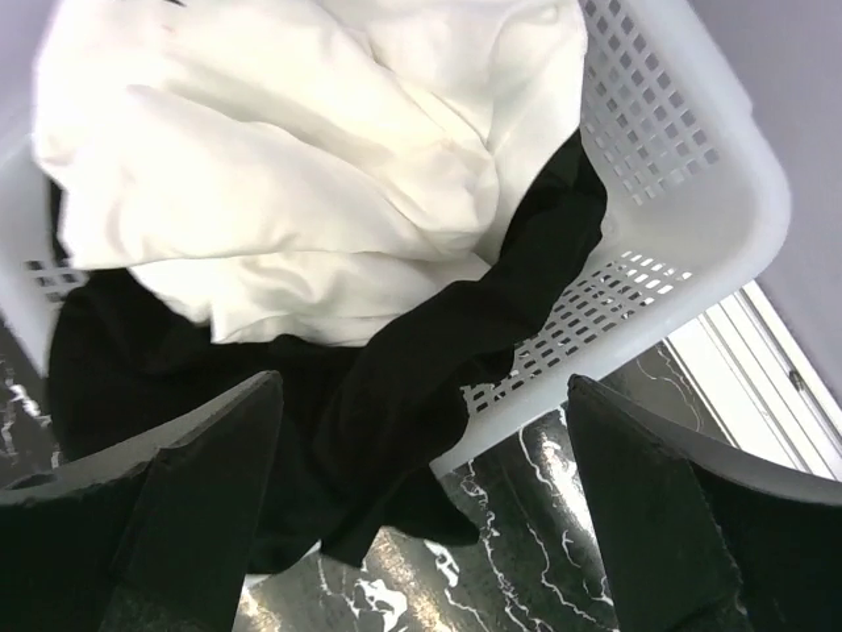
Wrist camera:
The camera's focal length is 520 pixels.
How far in the gripper's pointing direction does the white cloth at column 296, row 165 lie beyond the fingertips? A rough figure will do. Tell me briefly.
About 115 millimetres, forward only.

How far left/right must the TCP travel to sit in line with the white cloth? A rough figure will do. Tell me briefly.
About 54 millimetres to the left, I think.

